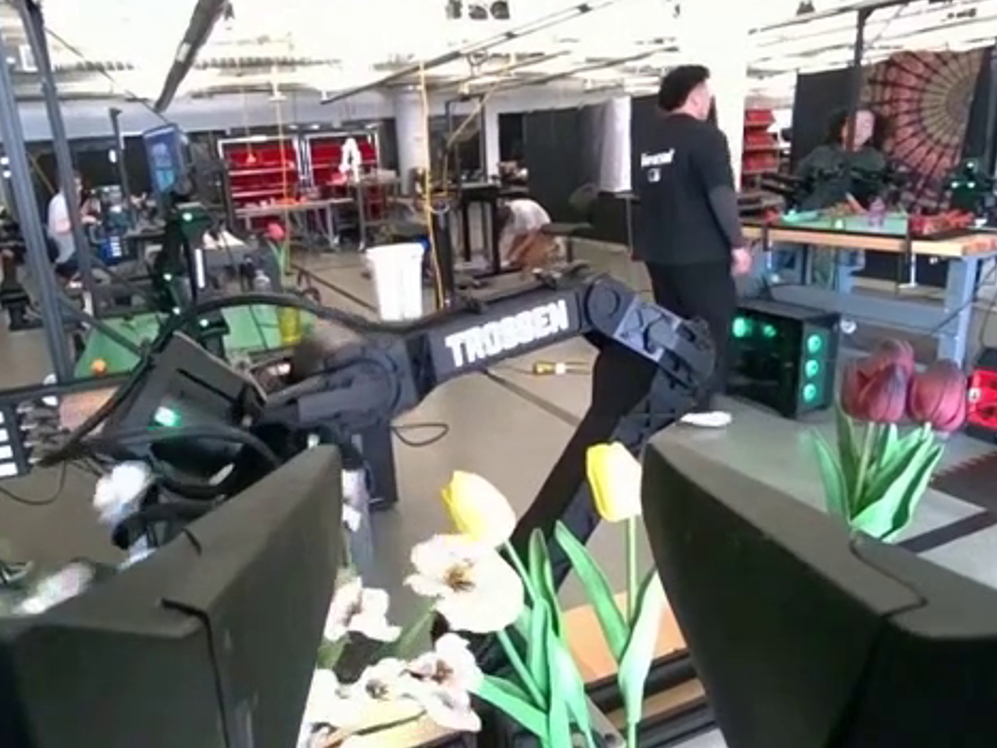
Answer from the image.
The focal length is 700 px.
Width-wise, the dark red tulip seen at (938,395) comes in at 4.1 cm.
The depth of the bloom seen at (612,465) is 38.7 cm.
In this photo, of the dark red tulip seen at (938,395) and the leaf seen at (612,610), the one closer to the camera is the leaf.
